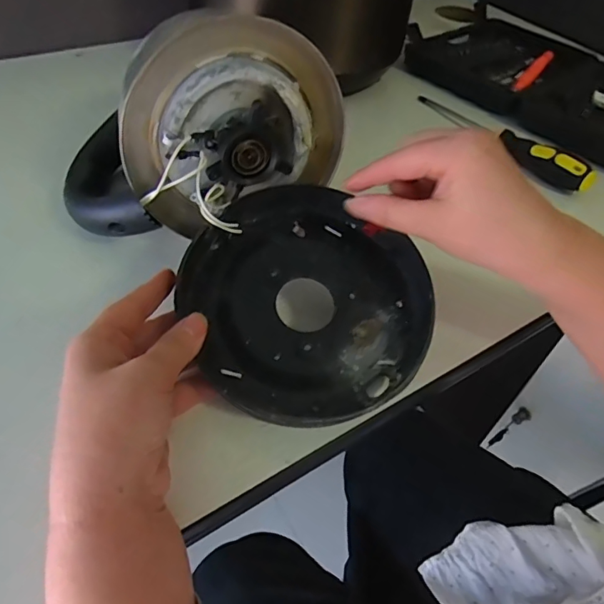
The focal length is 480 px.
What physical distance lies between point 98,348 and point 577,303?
0.256 m

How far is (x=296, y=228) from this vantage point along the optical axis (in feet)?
1.053

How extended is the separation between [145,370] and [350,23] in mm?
455

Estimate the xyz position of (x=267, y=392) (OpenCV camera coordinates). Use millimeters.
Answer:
(-21, 54, 286)

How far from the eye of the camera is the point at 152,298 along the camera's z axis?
0.910ft

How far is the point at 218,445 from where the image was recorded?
27.4 cm

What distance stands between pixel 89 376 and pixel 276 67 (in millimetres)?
227

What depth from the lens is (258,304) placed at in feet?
0.982

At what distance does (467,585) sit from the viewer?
0.431m

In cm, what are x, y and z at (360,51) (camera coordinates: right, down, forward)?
(6.7, -28.3, 54.0)

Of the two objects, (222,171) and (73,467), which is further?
(222,171)

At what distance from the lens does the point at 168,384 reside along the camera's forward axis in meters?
0.224

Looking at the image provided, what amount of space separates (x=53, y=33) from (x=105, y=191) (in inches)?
15.59

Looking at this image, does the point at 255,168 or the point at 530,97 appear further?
the point at 530,97

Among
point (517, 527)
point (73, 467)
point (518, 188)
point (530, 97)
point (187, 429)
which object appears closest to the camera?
point (73, 467)

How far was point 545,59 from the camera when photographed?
614 mm

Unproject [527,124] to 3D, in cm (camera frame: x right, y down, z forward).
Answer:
(25.6, -20.1, 54.2)

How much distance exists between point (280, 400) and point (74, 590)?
0.138 metres

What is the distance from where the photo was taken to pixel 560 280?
0.264m

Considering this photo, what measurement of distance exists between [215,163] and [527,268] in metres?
0.206

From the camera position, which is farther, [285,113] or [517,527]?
[517,527]

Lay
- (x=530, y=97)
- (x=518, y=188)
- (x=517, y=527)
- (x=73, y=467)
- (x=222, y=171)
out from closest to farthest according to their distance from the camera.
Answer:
1. (x=73, y=467)
2. (x=518, y=188)
3. (x=222, y=171)
4. (x=517, y=527)
5. (x=530, y=97)

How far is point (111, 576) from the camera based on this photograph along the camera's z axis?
7.19 inches
